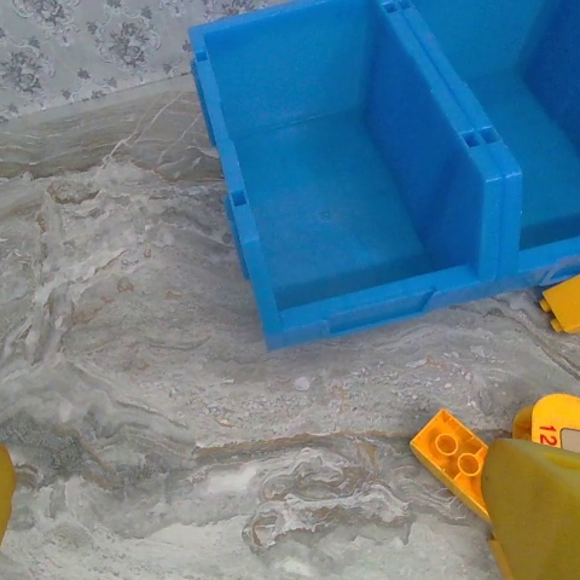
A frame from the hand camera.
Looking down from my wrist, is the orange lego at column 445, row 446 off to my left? no
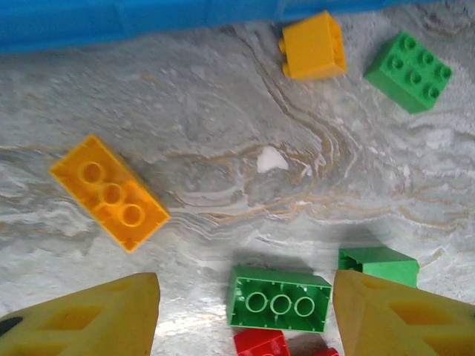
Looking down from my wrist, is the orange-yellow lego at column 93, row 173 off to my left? yes
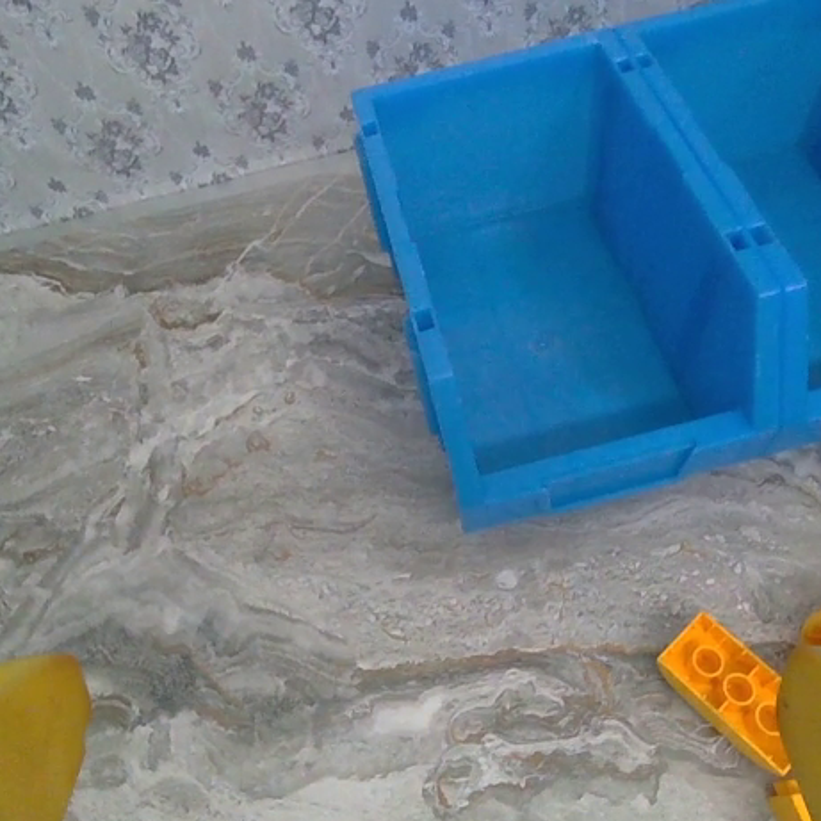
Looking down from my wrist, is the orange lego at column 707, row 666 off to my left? no
